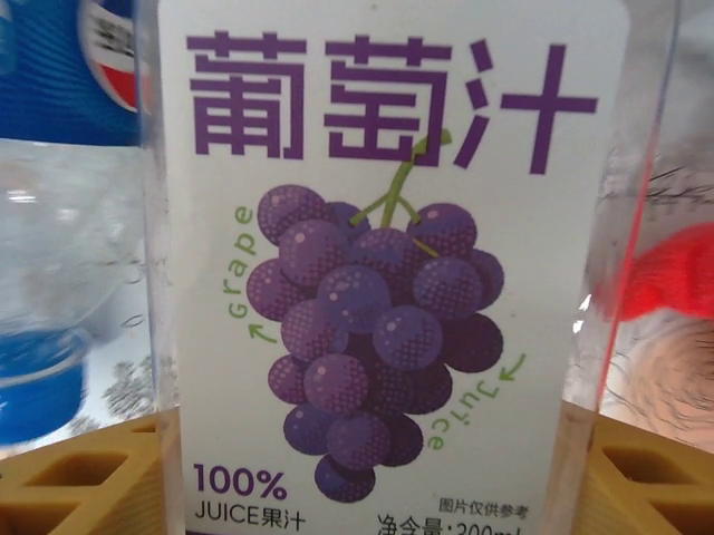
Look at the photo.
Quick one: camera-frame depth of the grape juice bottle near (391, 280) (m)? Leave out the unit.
0.056
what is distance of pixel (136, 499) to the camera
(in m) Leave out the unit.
0.067
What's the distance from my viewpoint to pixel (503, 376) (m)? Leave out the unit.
0.057
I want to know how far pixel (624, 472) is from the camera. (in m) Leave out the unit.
0.071
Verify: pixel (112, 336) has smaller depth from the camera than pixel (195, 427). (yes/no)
no
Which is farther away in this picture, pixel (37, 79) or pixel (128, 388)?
pixel (128, 388)
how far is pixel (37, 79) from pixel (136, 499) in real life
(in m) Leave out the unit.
0.071
